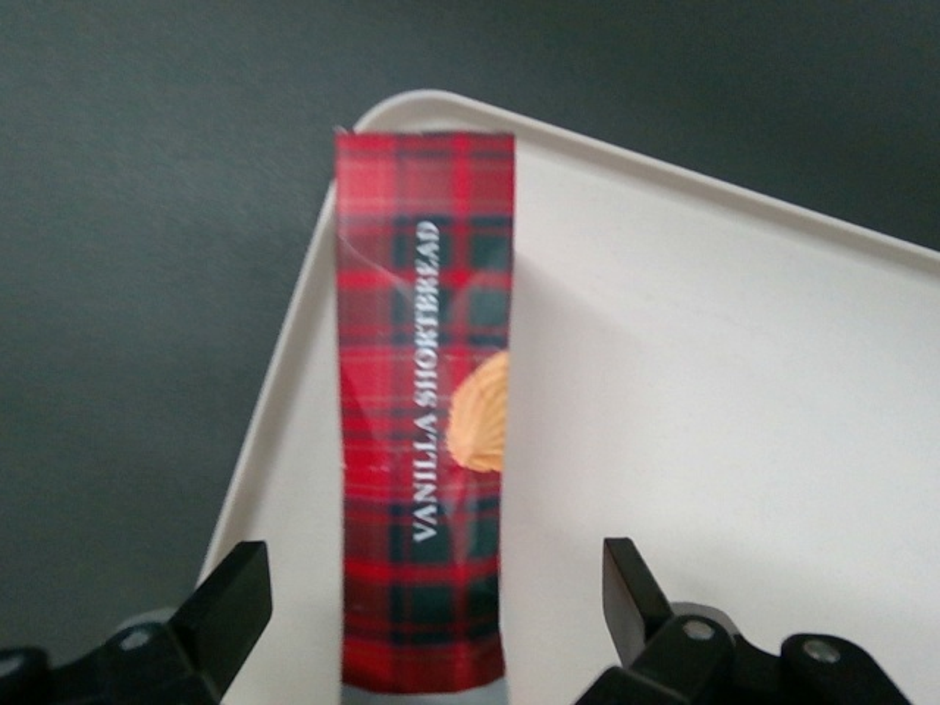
What is the projected distance from the fingertips to the cream-white tray at (x=705, y=426) along the approach direction?
[A] 7 centimeters
[B] 15 centimeters
A
On which side, left or right, of the fingers is the cream-white tray at (x=705, y=426)?
[A] right
[B] left
A
Robot, how far are your fingertips from the red cookie box at (x=423, y=426)?
[A] 7 centimeters
[B] 3 centimeters
[C] 5 centimeters
[D] 2 centimeters
C
